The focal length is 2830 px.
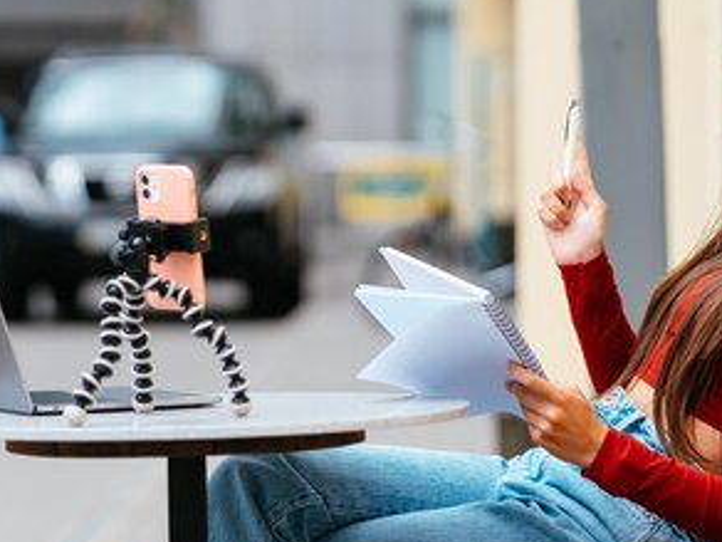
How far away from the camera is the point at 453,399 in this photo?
13.9 feet

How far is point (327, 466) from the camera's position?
14.4ft

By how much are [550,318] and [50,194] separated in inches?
475

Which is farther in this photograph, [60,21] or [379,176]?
[60,21]

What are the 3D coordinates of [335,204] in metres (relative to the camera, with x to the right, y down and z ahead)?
(-0.36, -0.93, 39.64)

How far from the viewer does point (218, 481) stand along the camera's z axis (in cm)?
435

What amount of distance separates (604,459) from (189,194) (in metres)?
0.93

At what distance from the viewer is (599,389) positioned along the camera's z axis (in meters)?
4.80

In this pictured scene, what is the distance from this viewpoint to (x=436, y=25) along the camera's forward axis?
46.3 metres

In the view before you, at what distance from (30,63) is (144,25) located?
22.7 feet

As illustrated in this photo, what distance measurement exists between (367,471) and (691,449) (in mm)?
525

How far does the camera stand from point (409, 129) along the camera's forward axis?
150 ft

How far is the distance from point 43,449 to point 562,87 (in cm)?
564

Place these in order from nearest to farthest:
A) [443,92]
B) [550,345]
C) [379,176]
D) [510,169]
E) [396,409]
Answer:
1. [396,409]
2. [550,345]
3. [510,169]
4. [379,176]
5. [443,92]

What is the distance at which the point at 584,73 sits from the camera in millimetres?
6437

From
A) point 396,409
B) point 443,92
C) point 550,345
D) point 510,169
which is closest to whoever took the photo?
point 396,409

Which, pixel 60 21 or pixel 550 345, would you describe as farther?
pixel 60 21

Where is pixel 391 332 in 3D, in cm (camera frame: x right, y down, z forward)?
(4, 9, 413)

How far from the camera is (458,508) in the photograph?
4354mm

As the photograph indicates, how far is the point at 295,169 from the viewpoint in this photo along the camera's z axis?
23.4 metres

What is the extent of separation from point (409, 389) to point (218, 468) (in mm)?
329

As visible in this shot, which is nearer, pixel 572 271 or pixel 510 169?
pixel 572 271

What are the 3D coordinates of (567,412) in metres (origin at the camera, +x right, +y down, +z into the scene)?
(0.28, 0.19, 3.85)
